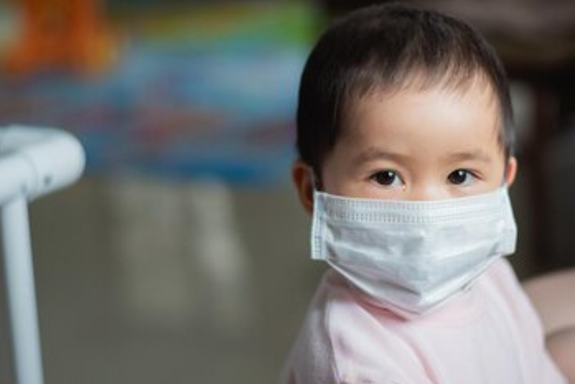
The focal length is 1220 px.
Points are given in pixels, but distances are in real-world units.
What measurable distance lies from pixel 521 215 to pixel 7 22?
437cm

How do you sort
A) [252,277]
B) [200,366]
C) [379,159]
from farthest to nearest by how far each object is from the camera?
[252,277] → [200,366] → [379,159]

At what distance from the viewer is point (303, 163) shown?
3.27 ft

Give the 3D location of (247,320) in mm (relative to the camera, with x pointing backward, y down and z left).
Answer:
(-2646, 277, 85)

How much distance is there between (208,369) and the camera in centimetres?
242

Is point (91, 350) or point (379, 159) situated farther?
point (91, 350)

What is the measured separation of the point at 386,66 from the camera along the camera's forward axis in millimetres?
922

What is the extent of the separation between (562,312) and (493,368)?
0.27m

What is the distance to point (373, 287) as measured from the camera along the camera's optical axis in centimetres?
95

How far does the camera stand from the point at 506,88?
38.6 inches

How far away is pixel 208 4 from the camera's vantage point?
22.7 ft

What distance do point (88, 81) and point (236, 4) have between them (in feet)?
6.22

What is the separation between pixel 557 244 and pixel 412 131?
2.06 meters

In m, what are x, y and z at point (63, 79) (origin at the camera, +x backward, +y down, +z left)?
(-5.21, -0.48, 0.95)

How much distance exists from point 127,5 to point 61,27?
4.92 feet

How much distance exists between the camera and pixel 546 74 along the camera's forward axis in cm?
278

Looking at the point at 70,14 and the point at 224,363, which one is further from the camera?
the point at 70,14

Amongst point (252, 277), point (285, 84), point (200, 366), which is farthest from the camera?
point (285, 84)

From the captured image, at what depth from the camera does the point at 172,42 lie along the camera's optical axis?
597 centimetres

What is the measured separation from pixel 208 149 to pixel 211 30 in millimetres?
2258

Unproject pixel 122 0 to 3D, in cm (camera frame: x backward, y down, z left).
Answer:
(-711, -111, 96)

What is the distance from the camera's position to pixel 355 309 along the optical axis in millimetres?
962

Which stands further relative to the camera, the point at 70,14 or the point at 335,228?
the point at 70,14
